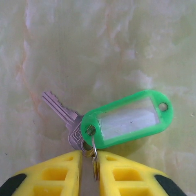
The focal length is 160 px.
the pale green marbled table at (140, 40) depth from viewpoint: 0.084 m
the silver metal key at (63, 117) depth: 0.104 m
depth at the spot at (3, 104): 0.128 m
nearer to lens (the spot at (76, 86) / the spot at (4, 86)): the spot at (76, 86)
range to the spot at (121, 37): 0.087 m
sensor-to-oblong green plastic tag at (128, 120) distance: 0.084 m
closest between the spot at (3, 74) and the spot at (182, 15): the spot at (182, 15)
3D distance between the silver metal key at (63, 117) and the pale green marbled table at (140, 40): 0.064 m
